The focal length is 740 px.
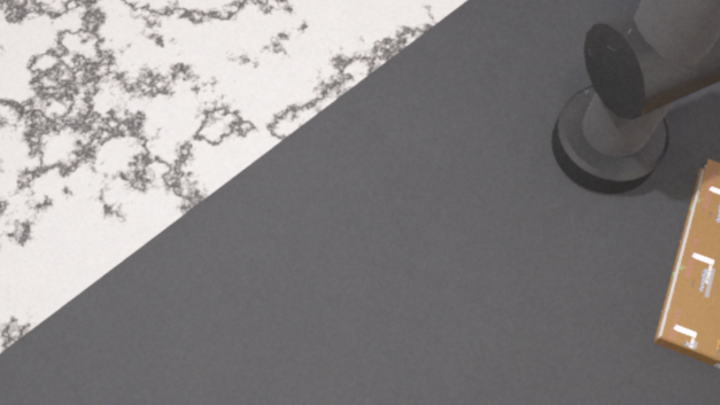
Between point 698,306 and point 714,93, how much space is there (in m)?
0.208

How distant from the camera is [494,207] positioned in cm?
61.9

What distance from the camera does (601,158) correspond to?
1.949 feet

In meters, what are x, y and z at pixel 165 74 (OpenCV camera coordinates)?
(-0.402, -0.267, 1.548)

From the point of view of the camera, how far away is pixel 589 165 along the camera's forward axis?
1.943 ft

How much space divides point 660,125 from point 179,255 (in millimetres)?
410

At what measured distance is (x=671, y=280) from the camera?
588mm

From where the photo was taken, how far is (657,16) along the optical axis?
17.52 inches

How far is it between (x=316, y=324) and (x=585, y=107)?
284 mm

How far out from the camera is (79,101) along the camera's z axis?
1.529m

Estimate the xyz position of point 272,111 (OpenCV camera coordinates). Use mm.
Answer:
(-176, -184, 1505)

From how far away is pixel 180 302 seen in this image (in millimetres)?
597

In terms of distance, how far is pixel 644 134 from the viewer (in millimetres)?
562

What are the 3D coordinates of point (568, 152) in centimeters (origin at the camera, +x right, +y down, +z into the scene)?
(17.1, -4.1, 60.0)

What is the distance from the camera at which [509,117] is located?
651 mm
